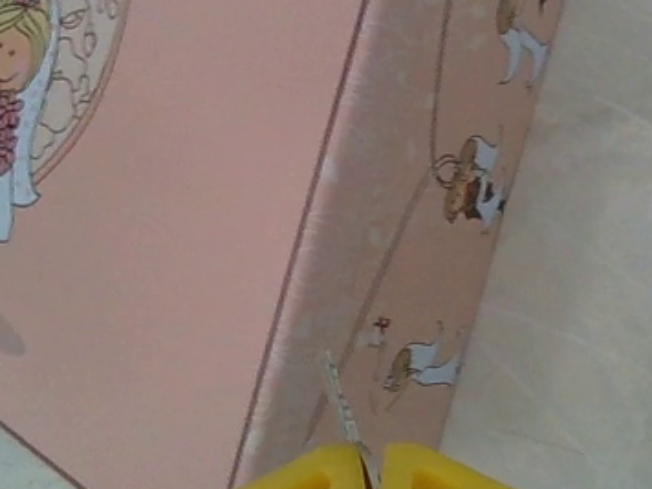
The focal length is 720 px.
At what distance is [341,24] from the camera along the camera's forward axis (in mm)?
127

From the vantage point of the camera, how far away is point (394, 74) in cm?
13.4

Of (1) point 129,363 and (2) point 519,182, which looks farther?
(2) point 519,182

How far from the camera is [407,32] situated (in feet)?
0.437

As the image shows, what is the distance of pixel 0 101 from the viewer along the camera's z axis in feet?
0.612

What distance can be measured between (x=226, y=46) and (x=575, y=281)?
0.349 ft

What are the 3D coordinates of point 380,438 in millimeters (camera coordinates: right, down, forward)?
(13, 45, 169)

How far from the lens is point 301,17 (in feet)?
0.433

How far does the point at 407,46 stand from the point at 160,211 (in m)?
0.060

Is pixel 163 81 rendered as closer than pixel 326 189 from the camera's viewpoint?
No

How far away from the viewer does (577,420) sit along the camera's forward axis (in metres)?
0.182

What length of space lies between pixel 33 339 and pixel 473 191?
109mm

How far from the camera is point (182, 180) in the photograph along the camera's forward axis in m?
0.146

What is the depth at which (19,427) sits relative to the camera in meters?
0.171

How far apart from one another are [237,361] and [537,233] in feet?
0.313

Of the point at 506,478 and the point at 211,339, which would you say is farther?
the point at 506,478

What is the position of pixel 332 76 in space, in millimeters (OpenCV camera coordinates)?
(1, -30, 128)

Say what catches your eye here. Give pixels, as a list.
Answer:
- thin silvery key (345, 414)
